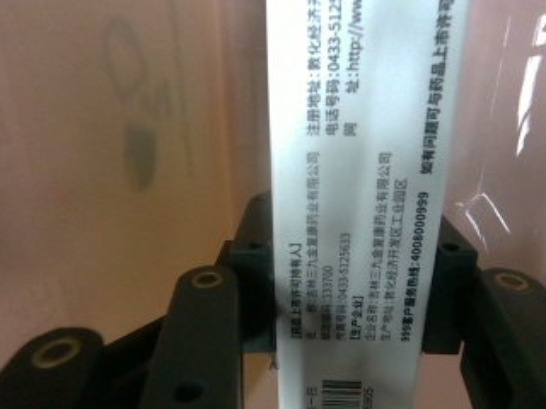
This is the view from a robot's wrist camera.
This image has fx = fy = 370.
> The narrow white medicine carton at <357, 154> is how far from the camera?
6.5 cm
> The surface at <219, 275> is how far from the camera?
7.6 cm
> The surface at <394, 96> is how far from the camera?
6.0 cm
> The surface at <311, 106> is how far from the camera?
6.3 cm
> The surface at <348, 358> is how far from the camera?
8.0 cm
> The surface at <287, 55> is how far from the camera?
6.0 cm
